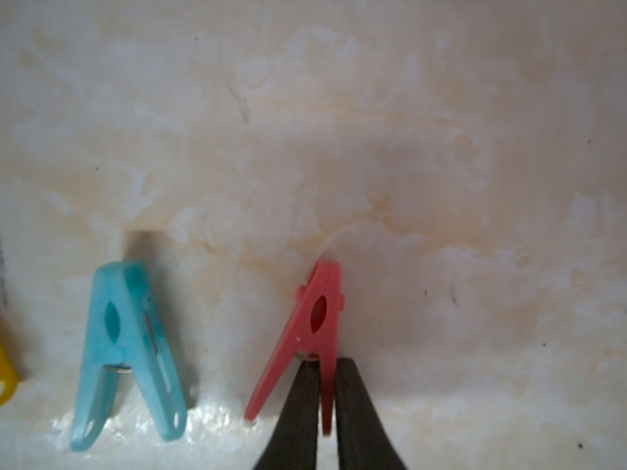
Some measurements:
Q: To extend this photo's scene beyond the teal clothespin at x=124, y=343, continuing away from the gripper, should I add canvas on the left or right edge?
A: left
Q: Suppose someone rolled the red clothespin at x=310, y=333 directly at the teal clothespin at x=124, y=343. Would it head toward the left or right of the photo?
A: left
